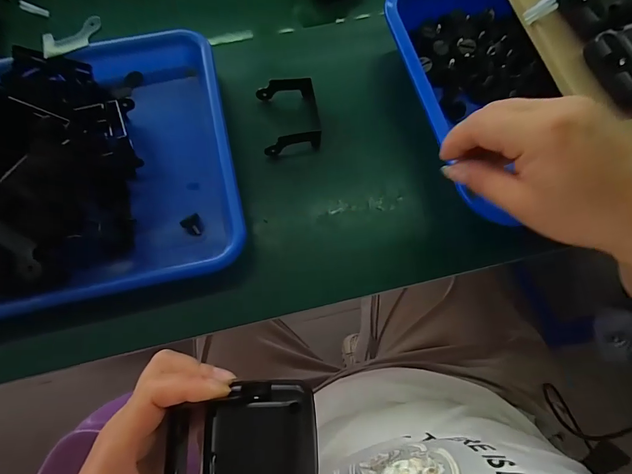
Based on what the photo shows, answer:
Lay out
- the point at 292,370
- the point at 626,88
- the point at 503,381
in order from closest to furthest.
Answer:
the point at 626,88, the point at 503,381, the point at 292,370

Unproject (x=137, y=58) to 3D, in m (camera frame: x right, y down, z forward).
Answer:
(-0.173, -0.173, 0.343)

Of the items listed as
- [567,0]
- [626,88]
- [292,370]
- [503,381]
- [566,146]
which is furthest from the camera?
[292,370]

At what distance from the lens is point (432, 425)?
0.28 m

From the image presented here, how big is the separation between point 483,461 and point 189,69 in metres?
0.40

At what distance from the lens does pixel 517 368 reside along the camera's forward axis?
43.0 centimetres

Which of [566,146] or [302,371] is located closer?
[566,146]

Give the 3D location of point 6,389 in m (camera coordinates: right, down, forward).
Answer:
(-0.864, 0.425, 0.987)

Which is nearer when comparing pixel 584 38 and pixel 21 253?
pixel 21 253

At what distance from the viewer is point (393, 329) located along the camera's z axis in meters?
0.51

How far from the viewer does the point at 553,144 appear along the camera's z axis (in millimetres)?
176

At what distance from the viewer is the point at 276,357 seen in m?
0.49

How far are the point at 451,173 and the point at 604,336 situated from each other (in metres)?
0.13

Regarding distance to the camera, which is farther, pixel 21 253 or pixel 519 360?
pixel 519 360

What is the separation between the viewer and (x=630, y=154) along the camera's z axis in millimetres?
170

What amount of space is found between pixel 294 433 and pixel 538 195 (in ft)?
0.61

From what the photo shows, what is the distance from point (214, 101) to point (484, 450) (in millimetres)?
335

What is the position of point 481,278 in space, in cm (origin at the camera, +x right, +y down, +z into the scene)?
(22.2, 5.6, 47.5)

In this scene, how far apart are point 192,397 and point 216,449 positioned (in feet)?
0.12

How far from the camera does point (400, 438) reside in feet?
0.87

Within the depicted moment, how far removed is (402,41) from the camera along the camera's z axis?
32.5cm

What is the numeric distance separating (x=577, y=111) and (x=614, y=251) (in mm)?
76

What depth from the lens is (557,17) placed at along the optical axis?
30.9 centimetres
